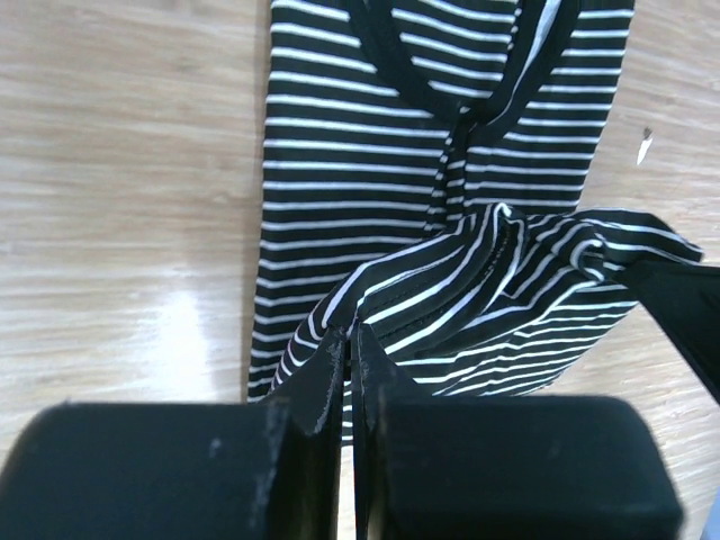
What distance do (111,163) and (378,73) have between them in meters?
0.128

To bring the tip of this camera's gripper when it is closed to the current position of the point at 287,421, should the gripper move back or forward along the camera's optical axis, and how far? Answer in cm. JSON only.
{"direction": "back", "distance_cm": 11.1}

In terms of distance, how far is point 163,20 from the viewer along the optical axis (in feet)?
0.582

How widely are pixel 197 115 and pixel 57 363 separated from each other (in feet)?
0.420

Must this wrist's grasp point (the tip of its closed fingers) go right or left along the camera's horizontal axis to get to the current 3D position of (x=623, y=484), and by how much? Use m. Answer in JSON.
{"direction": "right", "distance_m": 0.022}

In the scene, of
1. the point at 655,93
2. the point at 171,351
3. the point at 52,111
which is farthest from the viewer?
the point at 655,93

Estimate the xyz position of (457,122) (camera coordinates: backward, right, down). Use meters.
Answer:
(-0.238, 0.052, -0.081)

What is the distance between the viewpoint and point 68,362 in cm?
19.9

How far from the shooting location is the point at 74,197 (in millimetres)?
182

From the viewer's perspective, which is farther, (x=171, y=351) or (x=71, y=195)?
(x=171, y=351)

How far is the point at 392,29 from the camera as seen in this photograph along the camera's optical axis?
0.212m

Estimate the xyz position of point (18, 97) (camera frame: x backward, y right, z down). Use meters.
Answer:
(-0.166, -0.130, -0.066)

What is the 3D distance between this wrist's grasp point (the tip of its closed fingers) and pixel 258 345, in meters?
0.095

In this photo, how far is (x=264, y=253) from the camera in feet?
0.708

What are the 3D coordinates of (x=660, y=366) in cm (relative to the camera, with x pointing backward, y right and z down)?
(-40.8, 28.0, 8.7)

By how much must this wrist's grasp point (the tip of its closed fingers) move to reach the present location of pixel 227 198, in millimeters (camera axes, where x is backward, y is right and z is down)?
(-58, -59, -53)

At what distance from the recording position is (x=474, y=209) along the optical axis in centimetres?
25.0

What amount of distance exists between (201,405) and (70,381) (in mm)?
212

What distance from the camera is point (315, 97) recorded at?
205mm

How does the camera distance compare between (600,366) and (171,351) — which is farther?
(600,366)

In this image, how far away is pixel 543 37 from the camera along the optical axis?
0.248 m

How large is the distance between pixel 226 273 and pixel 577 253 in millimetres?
169

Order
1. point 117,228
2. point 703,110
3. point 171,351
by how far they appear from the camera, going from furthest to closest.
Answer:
1. point 703,110
2. point 171,351
3. point 117,228

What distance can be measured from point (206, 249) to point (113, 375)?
0.074 m

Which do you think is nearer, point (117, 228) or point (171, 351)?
point (117, 228)

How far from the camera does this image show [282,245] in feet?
0.710

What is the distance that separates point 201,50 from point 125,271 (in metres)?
0.103
